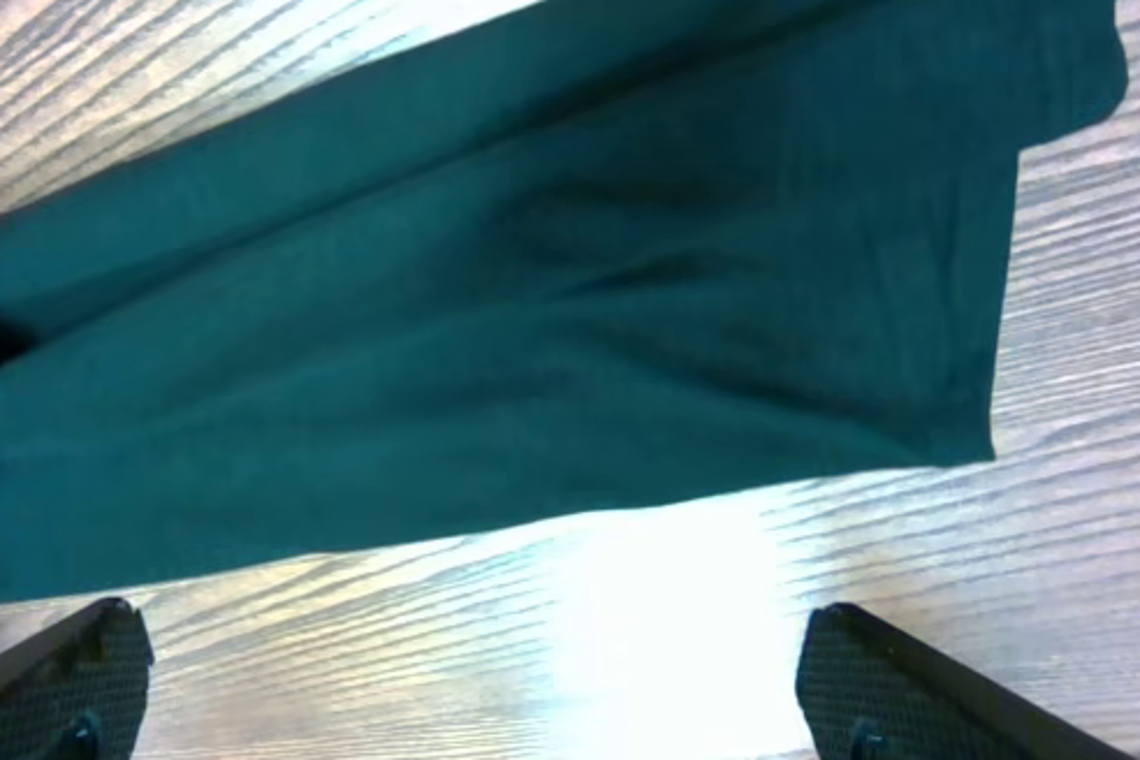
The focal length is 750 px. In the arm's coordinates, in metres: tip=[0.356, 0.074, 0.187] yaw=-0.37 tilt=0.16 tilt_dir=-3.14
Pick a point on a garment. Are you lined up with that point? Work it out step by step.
Garment: pixel (580, 267)
Spot straight below the gripper: (560, 211)
Error right in the image ≈ 0.008 m
Error up in the image ≈ -0.020 m
Image right, in the arm's axes = (cos(yaw), sin(yaw)) = (cos(-0.37), sin(-0.37)) = (0.932, -0.362)
Image up, in the arm's axes = (-sin(yaw), cos(yaw)) = (0.362, 0.932)
Move = error right × image right + error up × image up = 0.008 × (0.932, -0.362) + (-0.020) × (0.362, 0.932) = (0.000, -0.022) m
New position = tip + move = (0.356, 0.074) + (0.000, -0.022) = (0.356, 0.052) m
Length of the move = √(0.000² + (-0.022)²) = 0.022 m
Lined up (within 0.02 m)? 0.022 ≥ 0.02, so no
